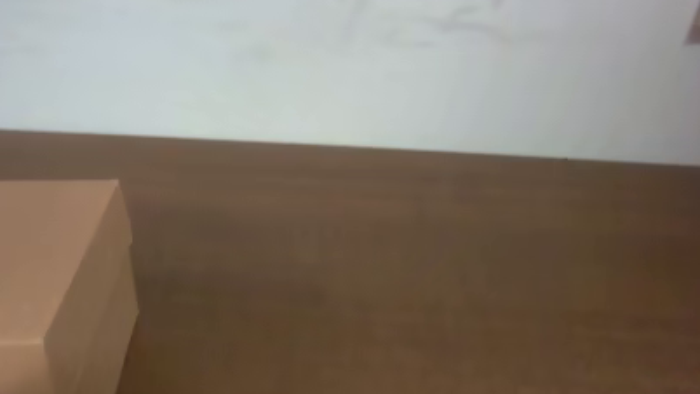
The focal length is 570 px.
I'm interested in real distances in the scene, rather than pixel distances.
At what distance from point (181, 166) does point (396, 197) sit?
214 millimetres

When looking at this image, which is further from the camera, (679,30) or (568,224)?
(679,30)

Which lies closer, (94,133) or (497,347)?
(497,347)

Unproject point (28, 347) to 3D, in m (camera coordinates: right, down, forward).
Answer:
(-0.121, 0.057, 0.197)

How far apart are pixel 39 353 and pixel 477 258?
1.097ft

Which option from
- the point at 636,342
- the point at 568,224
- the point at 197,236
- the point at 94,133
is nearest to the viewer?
the point at 636,342

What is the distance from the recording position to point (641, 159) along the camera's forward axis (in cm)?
64.5

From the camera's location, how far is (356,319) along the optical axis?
0.377m

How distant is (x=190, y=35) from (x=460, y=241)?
1.105 feet

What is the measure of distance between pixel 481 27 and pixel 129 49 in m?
0.356

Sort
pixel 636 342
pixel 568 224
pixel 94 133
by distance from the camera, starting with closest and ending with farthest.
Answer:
pixel 636 342
pixel 568 224
pixel 94 133

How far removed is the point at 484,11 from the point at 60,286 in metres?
0.474

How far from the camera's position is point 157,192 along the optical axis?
1.668ft

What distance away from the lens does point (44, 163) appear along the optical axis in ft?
1.779

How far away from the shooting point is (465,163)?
61.2 cm

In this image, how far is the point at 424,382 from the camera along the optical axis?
33.2 cm

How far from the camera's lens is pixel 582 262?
1.515 feet

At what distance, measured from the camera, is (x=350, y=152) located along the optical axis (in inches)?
24.22

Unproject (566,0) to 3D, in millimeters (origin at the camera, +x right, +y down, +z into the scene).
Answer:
(201, -183, 564)

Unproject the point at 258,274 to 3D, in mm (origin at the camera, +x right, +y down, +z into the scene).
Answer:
(-68, 57, 410)

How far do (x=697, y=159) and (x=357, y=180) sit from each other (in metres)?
0.372

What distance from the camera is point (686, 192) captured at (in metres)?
0.589

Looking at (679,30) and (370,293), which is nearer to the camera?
(370,293)
